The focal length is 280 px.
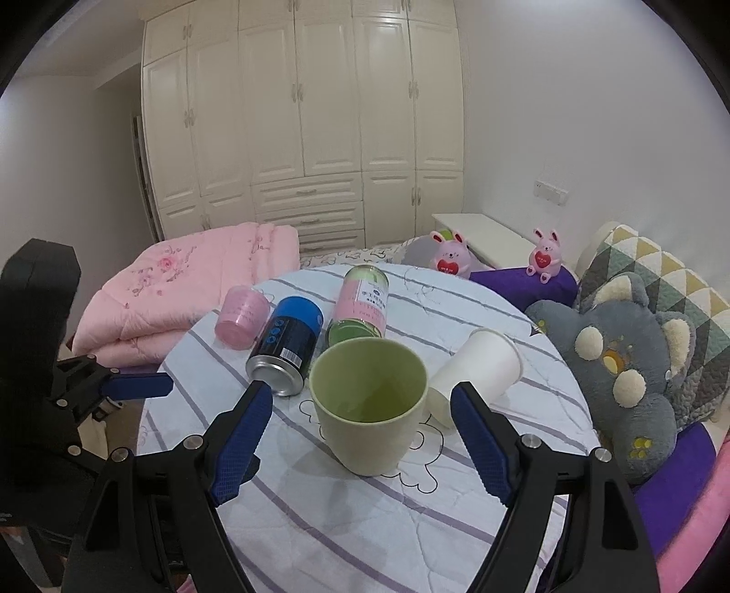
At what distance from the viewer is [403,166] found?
1.82 meters

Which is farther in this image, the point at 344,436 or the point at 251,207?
the point at 251,207

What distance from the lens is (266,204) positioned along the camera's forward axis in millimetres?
1830

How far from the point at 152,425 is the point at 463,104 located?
93.26 inches

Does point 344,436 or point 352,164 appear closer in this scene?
point 344,436

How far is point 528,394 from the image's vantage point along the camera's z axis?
0.26 m

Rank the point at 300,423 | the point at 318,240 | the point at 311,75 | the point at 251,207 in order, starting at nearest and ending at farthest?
the point at 300,423 → the point at 311,75 → the point at 251,207 → the point at 318,240

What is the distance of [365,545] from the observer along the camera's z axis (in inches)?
6.20

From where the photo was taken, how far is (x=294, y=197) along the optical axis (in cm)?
184.0

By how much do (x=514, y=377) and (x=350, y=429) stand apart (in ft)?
0.58

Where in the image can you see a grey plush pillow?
(625,370)

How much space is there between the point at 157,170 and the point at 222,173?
1.851 feet

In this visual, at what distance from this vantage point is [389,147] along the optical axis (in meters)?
1.73

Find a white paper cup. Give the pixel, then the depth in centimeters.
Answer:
(479, 373), 23.3 centimeters

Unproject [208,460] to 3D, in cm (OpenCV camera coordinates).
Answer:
(-4.5, 4.3, 6.6)

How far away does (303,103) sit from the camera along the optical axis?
147.1cm

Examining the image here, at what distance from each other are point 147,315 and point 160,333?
0.257 ft

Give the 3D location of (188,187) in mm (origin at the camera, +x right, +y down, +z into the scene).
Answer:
(-1261, -918, 1637)

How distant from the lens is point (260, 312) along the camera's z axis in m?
0.37
